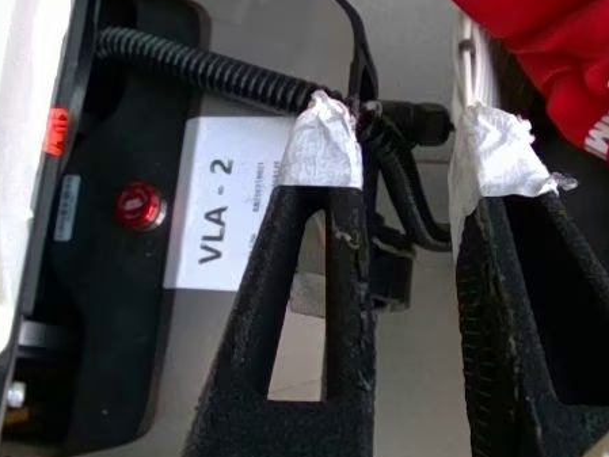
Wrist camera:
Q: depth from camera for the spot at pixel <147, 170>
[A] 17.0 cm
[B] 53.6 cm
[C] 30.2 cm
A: B
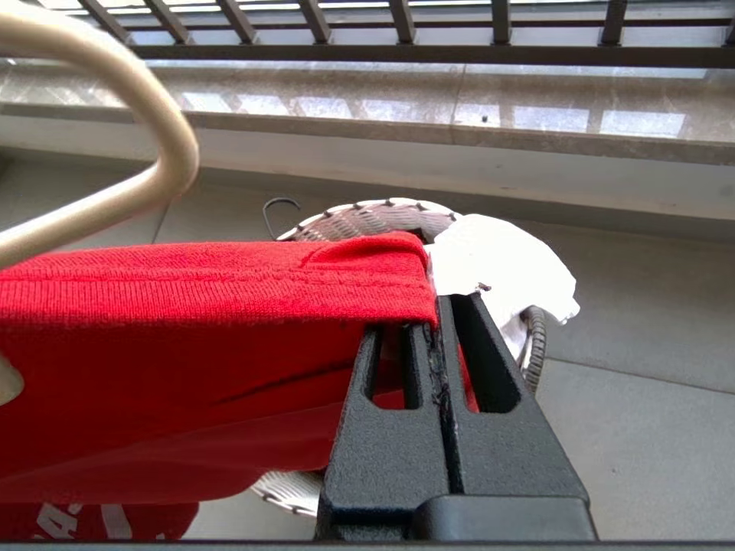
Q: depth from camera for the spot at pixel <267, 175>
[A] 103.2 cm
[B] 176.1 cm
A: A
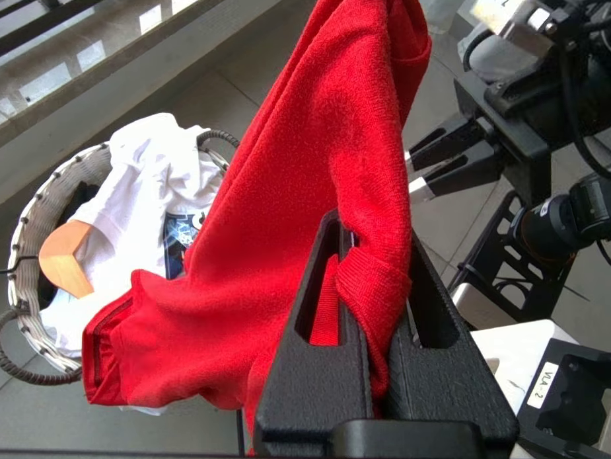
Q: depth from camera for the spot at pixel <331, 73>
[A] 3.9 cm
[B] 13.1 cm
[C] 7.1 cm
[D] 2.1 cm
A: B
